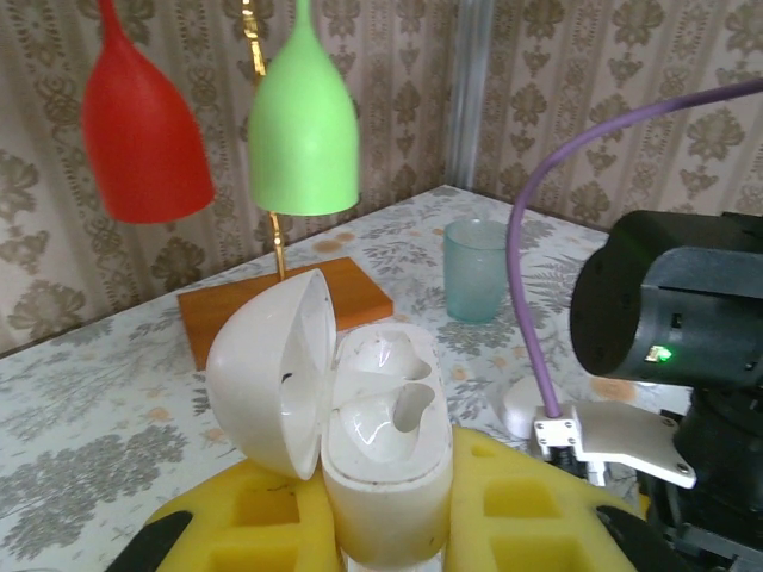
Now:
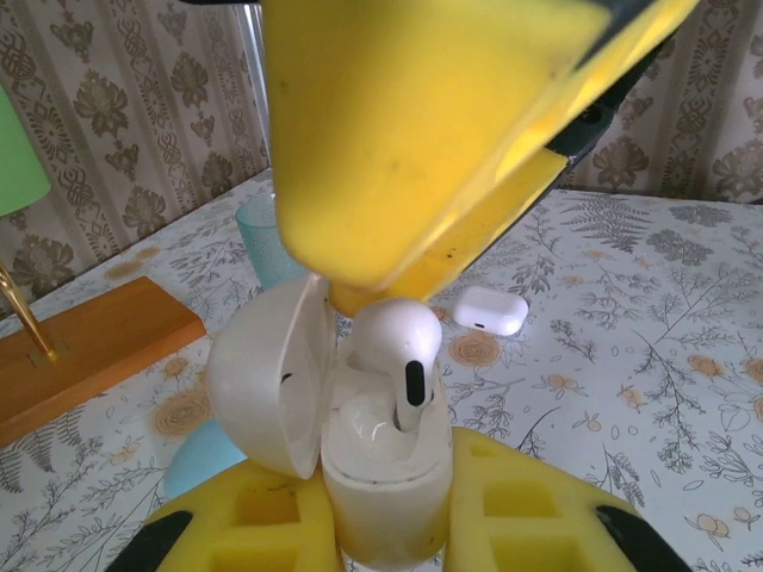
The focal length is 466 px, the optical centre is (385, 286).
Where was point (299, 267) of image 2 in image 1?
[483, 284]
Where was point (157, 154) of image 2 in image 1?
[368, 159]
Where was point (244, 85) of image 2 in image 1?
[444, 111]
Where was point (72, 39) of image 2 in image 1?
[339, 65]
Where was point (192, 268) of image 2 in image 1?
[381, 259]
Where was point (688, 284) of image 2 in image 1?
out of view
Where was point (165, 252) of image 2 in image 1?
[358, 239]
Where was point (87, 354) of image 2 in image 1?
hidden
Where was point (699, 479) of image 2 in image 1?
out of view
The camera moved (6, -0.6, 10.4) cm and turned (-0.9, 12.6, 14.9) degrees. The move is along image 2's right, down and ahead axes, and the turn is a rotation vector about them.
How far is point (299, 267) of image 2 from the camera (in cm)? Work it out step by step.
In image 1: (483, 284)
Lens distortion: small
Corrected for the turn = (483, 284) rotated by (0.9, -12.6, -14.9) degrees = (376, 265)
Shift in x = 376 - 299 = 77 px
Pixels from centre = 376 - 385 = -9 px
Depth = (focal length * move right - pixels from centre * move ahead) / shift = (466 * 6 - (-9) * 10.4) / 77 = (2796 - (-93.6)) / 77 = 2889.6 / 77 = 37.5 cm
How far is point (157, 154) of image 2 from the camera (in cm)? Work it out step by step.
In image 1: (368, 159)
Lens distortion: small
Corrected for the turn = (368, 159) rotated by (0.9, -12.6, -14.9) degrees = (229, 169)
Shift in x = 229 - 157 = 72 px
Pixels from centre = 229 - 385 = -156 px
Depth = (focal length * move right - pixels from centre * move ahead) / shift = (466 * 6 - (-156) * 10.4) / 72 = (2796 - (-1622.4)) / 72 = 4418.4 / 72 = 61.4 cm
